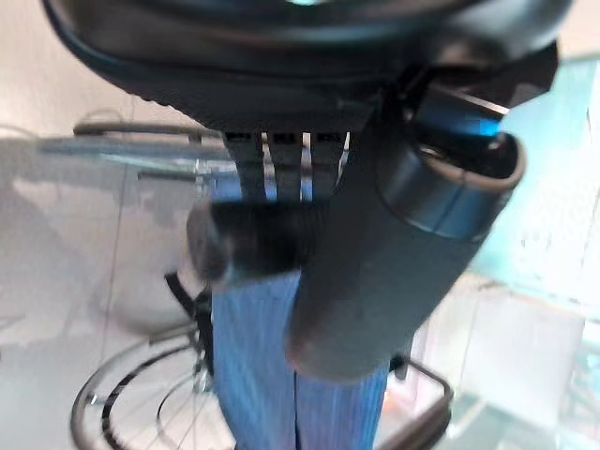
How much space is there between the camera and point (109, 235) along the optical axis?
665mm

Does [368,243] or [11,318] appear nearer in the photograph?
[368,243]

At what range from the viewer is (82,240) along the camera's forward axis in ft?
2.074

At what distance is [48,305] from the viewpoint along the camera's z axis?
60.8 cm

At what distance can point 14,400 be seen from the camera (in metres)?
0.583

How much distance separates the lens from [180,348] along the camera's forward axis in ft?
2.659

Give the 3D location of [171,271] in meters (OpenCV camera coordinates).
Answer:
(-0.384, 0.100, 0.767)

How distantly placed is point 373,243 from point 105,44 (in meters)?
0.053

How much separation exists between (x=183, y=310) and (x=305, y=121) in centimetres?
85.6

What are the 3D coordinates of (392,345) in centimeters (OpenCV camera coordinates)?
(1.9, 2.6, 6.7)

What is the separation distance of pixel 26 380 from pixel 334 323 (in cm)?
86.7

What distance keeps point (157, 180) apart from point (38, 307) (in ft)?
1.198

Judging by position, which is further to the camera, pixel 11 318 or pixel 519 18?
pixel 11 318

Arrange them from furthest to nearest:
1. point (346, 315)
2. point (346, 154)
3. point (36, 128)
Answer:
point (36, 128) > point (346, 154) > point (346, 315)

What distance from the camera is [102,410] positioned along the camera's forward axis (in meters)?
0.608

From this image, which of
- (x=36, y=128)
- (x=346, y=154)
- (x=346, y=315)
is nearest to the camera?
(x=346, y=315)

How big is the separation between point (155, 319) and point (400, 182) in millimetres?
865

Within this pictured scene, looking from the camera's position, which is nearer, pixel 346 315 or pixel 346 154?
pixel 346 315

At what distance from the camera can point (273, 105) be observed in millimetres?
61

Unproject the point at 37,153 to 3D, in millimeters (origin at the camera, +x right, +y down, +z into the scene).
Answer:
(-551, -160, 562)

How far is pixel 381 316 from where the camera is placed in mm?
61

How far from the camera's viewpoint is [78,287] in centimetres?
63.9

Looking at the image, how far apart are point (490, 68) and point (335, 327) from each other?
0.057 m
